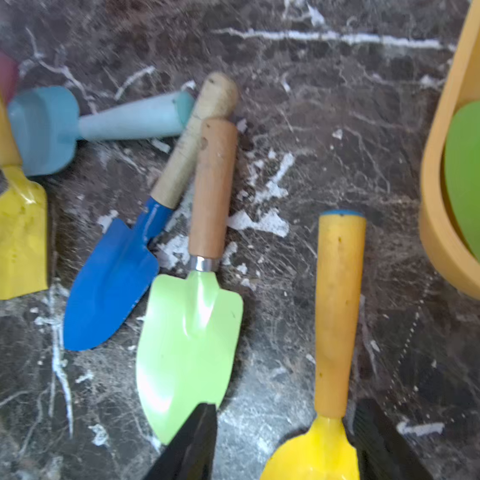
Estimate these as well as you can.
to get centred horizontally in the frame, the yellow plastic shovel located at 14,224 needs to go right.
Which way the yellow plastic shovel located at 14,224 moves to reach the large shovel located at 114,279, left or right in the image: right.
